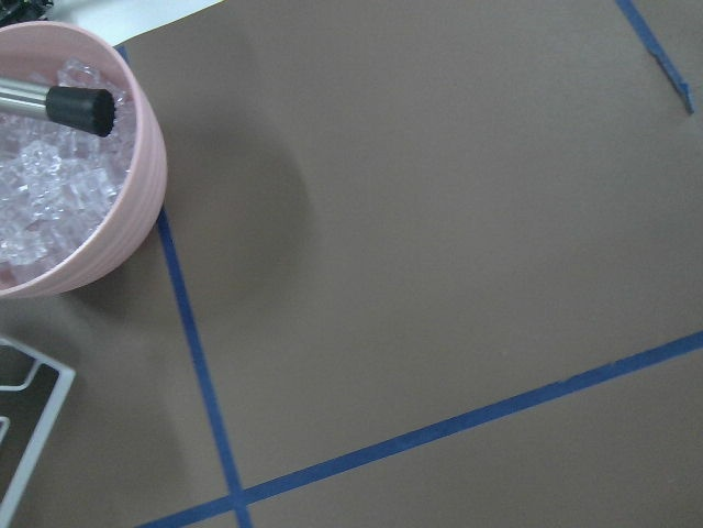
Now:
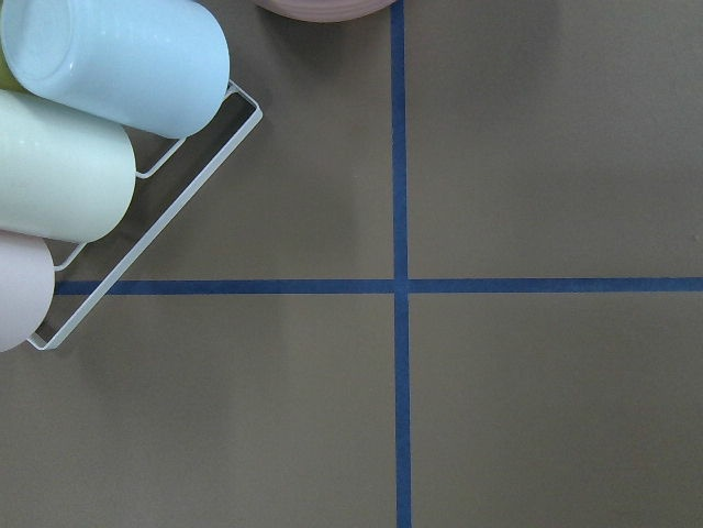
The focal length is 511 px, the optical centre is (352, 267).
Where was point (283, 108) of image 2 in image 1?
[91, 360]
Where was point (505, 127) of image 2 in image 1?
[290, 306]
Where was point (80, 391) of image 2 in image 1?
out of view
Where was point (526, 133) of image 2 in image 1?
[311, 306]
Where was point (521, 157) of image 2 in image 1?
[313, 331]
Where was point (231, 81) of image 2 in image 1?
[36, 355]
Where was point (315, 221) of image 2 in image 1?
[143, 460]
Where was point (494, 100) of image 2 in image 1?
[273, 285]
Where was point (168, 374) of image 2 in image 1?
out of view
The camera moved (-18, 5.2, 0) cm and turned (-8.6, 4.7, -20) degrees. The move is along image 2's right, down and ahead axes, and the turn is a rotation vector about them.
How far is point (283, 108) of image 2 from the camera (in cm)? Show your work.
Same point in image 1: (91, 360)
Lens distortion: small
Without the rotation = (91, 360) rotated by (8.6, -4.7, 20) degrees = (34, 180)
Parallax in x = 34 - 283 = -249 px
Pixels from centre = 34 - 352 = -318 px
Depth = (focal length * move right - pixels from centre * move ahead) / parallax = (511 * (-18) - (-318) * 0) / (-249) = (-9198 - 0) / (-249) = -9198 / (-249) = 36.9 cm
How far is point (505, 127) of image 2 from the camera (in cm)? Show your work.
Same point in image 1: (290, 306)
Lens distortion: small
Without the rotation = (290, 306) rotated by (8.6, -4.7, 20) degrees = (251, 199)
Parallax in x = 251 - 505 = -254 px
Pixels from centre = 251 - 352 = -101 px
Depth = (focal length * move right - pixels from centre * move ahead) / parallax = (511 * (-18) - (-101) * 0) / (-254) = (-9198 - 0) / (-254) = -9198 / (-254) = 36.2 cm
